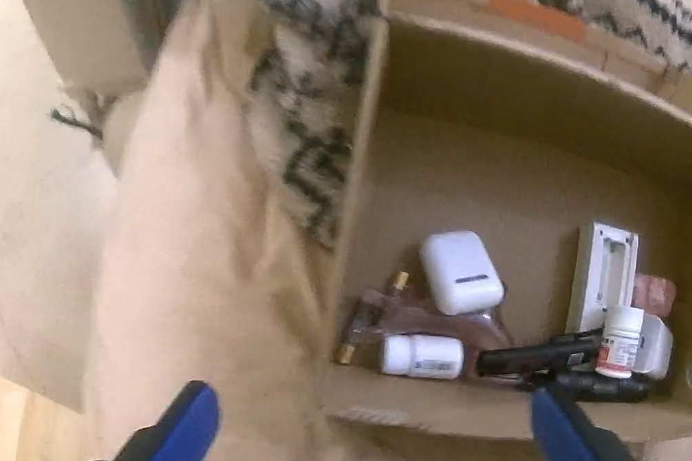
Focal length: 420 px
Does the right half of the photo contain more or less of the white block @ [658, 344] than the left half?
A) more B) less
Answer: A
After spinning the image half a turn, is the white block @ [658, 344] on the right-hand side?
A) yes B) no
Answer: B
Seen from the camera, in which direction would pushing the white pill bottle @ [422, 355] sideways first bring it nearer to the red-labelled pill bottle @ [619, 340]: left or right?
A) left B) right
Answer: B
